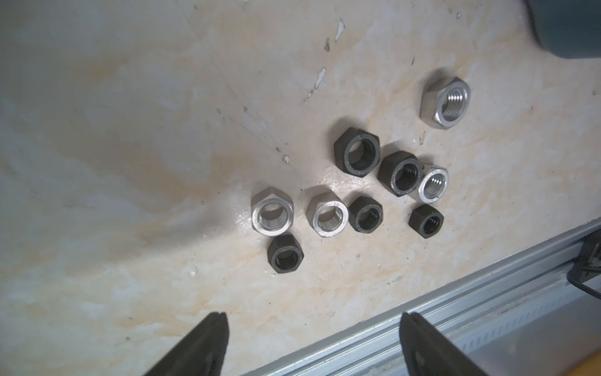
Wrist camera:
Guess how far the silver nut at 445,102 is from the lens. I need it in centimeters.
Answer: approximately 12.8 cm
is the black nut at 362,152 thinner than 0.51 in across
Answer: no
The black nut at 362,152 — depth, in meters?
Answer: approximately 0.124 m
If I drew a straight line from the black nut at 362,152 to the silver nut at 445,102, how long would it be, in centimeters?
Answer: approximately 5.9 cm
